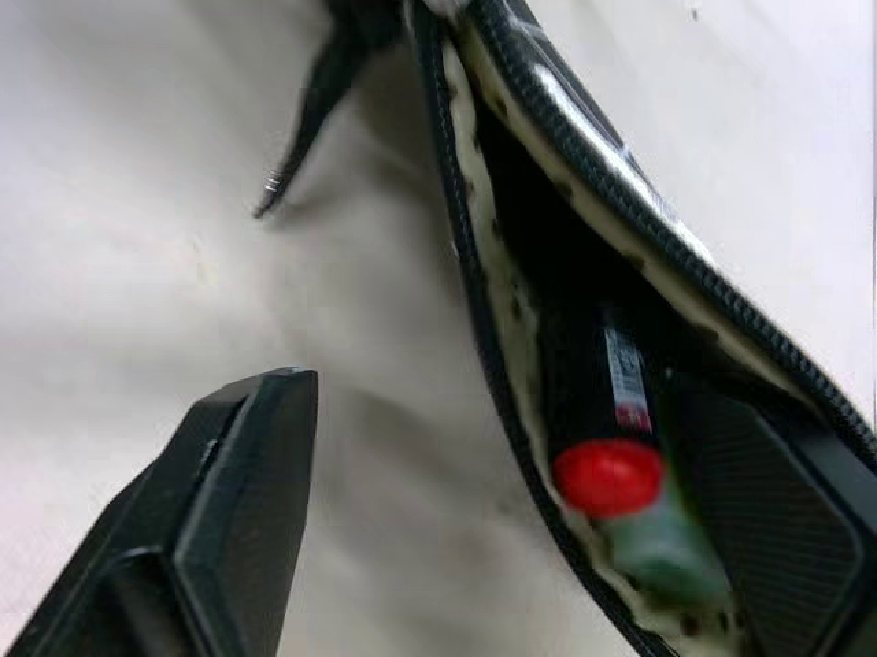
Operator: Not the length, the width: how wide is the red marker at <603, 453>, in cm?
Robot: approx. 1.7 cm
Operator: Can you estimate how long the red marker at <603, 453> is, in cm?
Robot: approx. 3.5 cm
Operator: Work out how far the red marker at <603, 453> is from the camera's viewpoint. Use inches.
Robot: approx. 3.3 in
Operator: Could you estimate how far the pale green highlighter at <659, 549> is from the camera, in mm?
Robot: approx. 87 mm
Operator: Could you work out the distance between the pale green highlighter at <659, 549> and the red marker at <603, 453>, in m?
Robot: approx. 0.020 m
